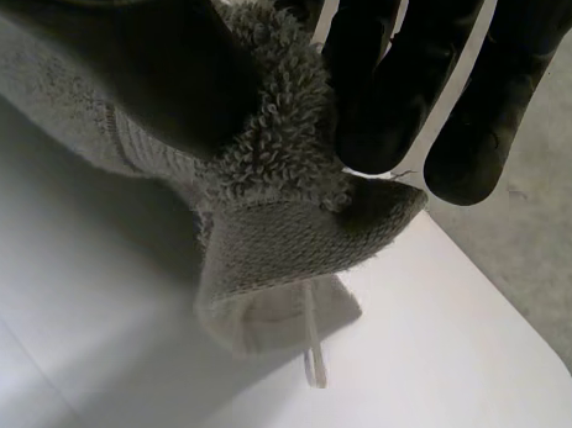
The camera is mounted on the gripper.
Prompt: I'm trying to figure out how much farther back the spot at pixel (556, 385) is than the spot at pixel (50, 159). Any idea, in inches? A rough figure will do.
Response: around 10 inches

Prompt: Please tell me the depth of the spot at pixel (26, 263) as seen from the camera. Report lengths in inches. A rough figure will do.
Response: around 11 inches

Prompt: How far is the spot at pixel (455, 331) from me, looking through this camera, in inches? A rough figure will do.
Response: around 20 inches

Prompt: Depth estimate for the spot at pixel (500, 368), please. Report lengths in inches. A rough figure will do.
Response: around 20 inches

